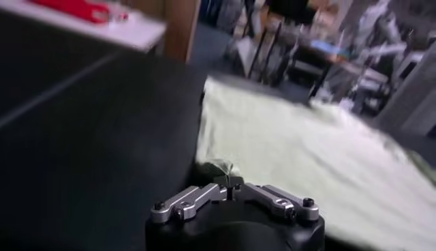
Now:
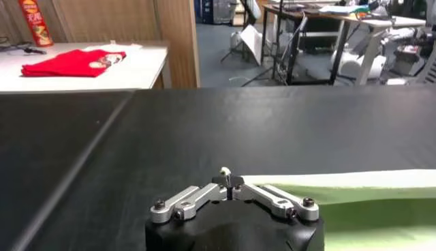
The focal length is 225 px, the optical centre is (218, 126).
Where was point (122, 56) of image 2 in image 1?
[124, 17]
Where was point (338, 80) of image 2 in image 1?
hidden
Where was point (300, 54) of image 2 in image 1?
[285, 80]
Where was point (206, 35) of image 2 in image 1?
[205, 35]
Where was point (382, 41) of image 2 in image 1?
[353, 87]
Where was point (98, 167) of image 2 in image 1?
[85, 86]
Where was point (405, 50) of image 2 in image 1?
[370, 103]
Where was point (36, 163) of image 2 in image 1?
[28, 67]
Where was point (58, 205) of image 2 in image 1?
[45, 99]
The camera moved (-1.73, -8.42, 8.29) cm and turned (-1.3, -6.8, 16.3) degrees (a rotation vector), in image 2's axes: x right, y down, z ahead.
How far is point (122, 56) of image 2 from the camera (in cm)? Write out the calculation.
Same point in image 1: (124, 17)
Lens distortion: small
Corrected for the turn = (124, 17) rotated by (1.3, 6.8, -16.3) degrees = (127, 42)
Disparity in y = 42 − 56 = -14 px
Pixels from centre = 42 − 126 = -84 px
Depth = (focal length × move down − pixels from centre × move ahead) / disparity = (225 × (-8.42) − (-84) × 8.29) / (-14) = (-1894.5 − (-696.36)) / (-14) = -1198.14 / (-14) = 85.6 cm
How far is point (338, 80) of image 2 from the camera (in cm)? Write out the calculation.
Same point in image 1: hidden, so can't triangulate
Depth ≈ 264.2 cm
